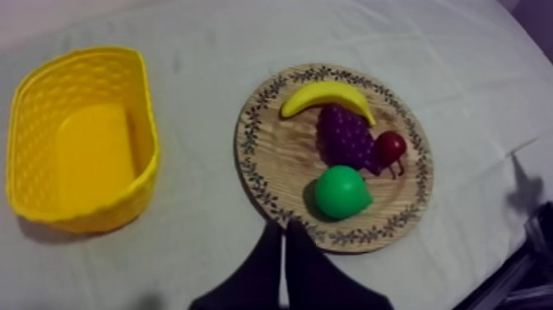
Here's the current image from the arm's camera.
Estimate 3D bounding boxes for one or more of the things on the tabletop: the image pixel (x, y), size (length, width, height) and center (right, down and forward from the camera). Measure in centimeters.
1. yellow plastic basket: [83, 156], [23.6, 19.6, 11.5], [-24.6, -1.6, 36.0] cm

